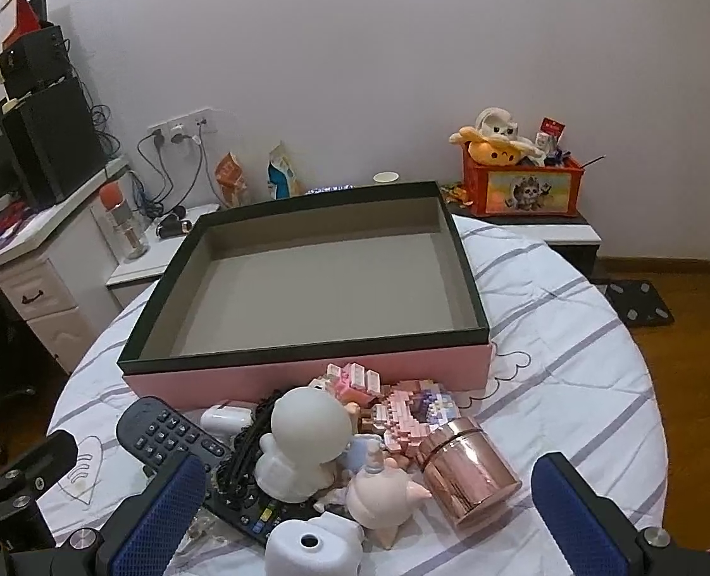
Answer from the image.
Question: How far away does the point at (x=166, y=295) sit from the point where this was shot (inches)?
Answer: ~13.8in

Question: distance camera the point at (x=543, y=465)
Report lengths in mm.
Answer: ~92mm

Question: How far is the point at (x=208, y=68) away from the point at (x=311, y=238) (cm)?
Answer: ~95.2cm

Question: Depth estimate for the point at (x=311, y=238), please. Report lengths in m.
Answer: ~0.452m

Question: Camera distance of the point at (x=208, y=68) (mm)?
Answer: ~1025mm

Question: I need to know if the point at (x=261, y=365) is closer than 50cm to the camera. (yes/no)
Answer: yes

